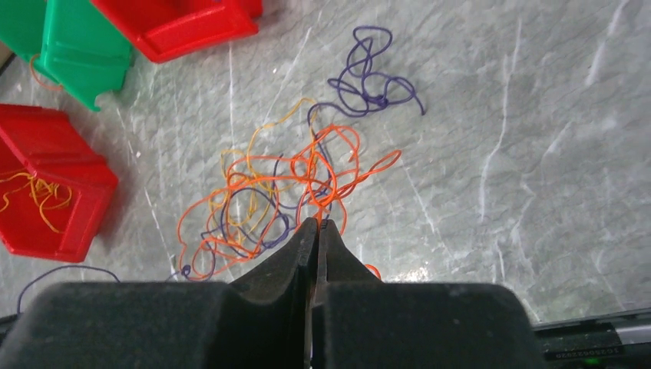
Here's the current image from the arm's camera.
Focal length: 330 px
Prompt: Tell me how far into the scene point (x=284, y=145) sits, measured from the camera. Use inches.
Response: 11.5 inches

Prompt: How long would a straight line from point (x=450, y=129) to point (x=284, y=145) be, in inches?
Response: 5.4 inches

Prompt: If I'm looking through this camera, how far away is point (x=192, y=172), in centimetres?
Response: 34.3 centimetres

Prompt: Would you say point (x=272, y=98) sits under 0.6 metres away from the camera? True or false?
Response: true

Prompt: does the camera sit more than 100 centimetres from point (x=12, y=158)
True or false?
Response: false

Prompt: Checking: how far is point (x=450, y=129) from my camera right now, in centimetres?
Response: 23.4 centimetres

